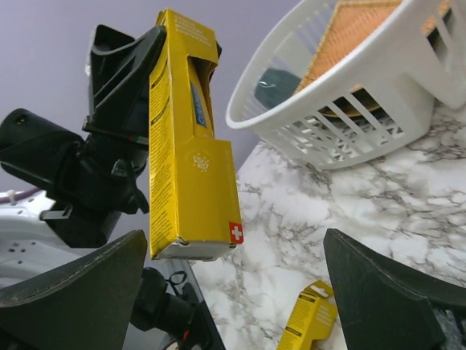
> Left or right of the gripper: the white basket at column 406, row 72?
Right
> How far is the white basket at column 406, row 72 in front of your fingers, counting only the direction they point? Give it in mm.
227 mm
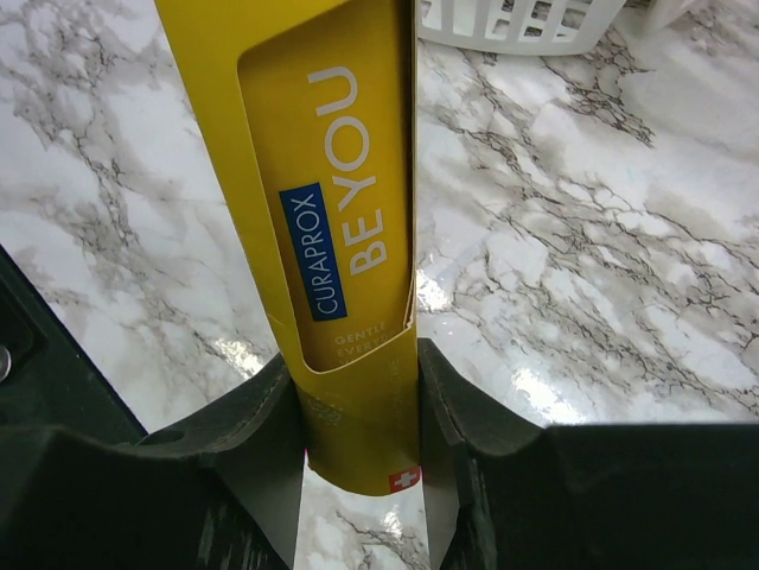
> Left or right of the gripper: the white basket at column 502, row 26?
Right
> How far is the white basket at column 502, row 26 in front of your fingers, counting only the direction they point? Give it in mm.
239 mm
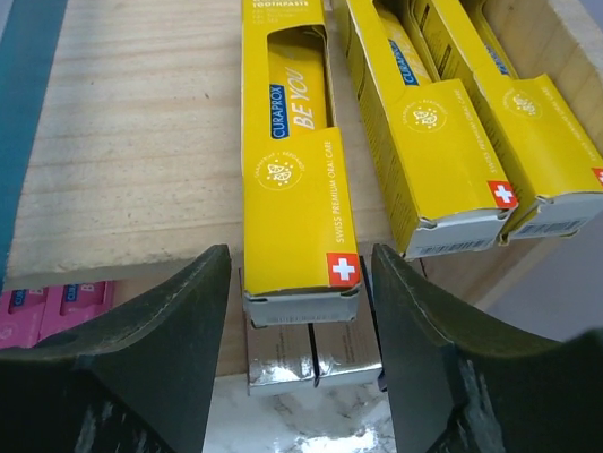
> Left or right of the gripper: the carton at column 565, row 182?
Right
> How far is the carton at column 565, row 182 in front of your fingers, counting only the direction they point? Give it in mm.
20 mm
